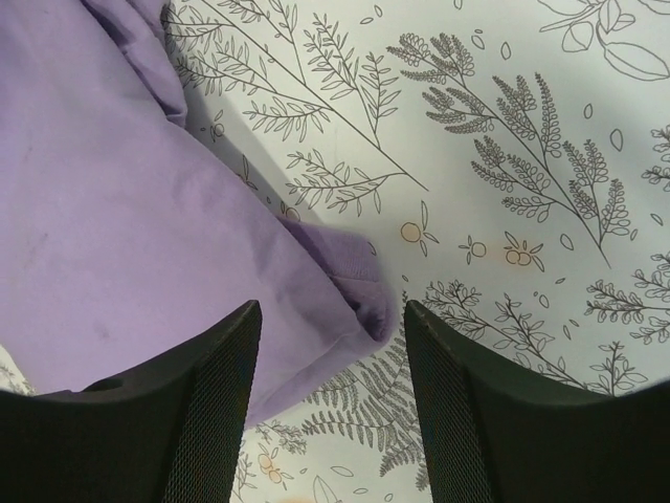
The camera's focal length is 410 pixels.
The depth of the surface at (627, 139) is 13.3 cm.
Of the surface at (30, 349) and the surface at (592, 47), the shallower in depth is the surface at (592, 47).
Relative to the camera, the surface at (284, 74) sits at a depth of 17.8 cm.
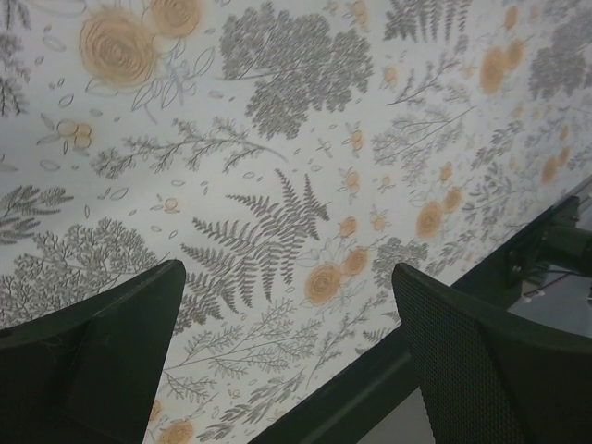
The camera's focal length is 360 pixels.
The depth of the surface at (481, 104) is 38.7 cm.
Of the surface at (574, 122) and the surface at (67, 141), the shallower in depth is the surface at (67, 141).
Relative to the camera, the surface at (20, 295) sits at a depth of 20.7 cm.
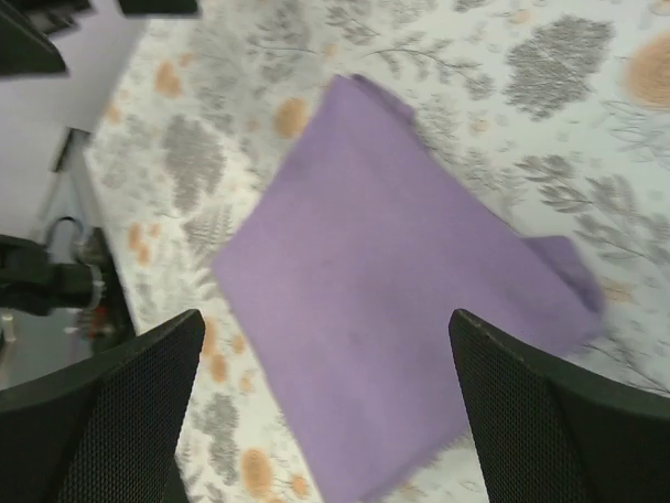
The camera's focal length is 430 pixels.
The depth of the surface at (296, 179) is 38.2 cm.
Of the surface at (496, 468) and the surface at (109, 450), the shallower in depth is the surface at (109, 450).
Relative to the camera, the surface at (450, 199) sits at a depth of 29.5 cm.
